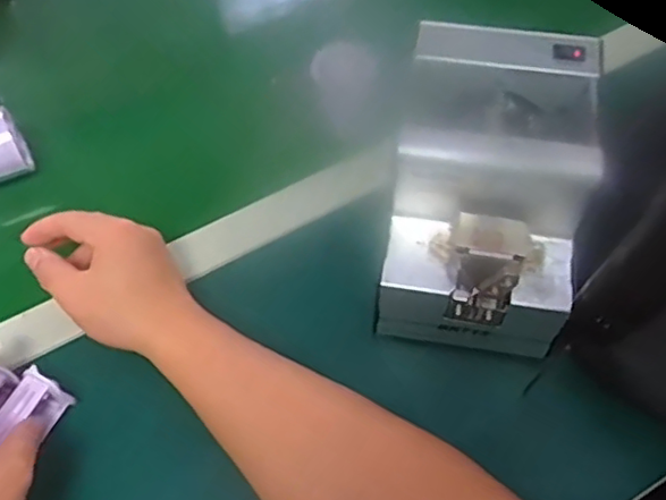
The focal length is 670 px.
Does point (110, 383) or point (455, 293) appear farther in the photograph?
point (110, 383)

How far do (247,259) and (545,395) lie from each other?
0.799 feet

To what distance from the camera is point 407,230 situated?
17.70 inches

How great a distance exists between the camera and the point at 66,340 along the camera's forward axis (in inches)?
19.87

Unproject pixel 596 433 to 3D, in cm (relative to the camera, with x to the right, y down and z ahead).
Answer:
(17.3, 12.1, 44.1)

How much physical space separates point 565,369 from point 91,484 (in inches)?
13.00

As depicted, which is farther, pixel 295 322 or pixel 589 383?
pixel 295 322

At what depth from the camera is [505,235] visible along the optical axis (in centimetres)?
42.2

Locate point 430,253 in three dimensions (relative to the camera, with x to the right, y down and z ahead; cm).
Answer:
(6.4, 0.2, 44.2)

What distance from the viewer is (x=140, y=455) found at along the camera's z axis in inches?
17.86

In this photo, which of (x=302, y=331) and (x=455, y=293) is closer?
(x=455, y=293)

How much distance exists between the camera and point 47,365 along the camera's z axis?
493 mm

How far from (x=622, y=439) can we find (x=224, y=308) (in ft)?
0.951

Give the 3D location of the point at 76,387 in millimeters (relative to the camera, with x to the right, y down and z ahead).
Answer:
(-185, 99, 483)

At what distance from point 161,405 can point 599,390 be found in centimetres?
29.6

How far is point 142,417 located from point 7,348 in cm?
12.6

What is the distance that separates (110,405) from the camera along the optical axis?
1.545 feet

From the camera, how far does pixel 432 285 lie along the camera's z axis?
431 millimetres

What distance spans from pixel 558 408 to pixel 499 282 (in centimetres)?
10.3

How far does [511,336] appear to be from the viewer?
451mm

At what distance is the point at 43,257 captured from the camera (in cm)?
47.7
